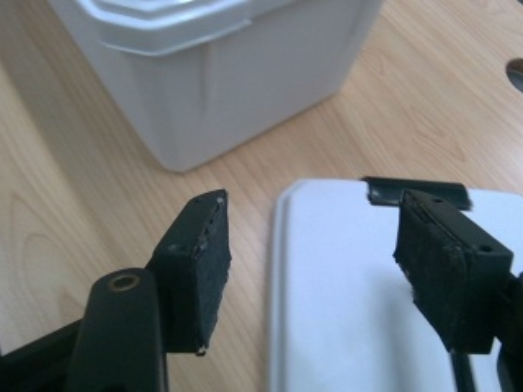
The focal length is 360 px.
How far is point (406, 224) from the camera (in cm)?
9.7
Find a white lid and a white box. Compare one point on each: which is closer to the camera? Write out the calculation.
White lid: at (151, 28), depth ≈ 11.5 cm
White box: at (213, 67), depth ≈ 15.9 cm
Compare the depths: 11.5 < 15.9
Closer: white lid
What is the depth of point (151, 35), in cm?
11.7
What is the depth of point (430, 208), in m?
0.089
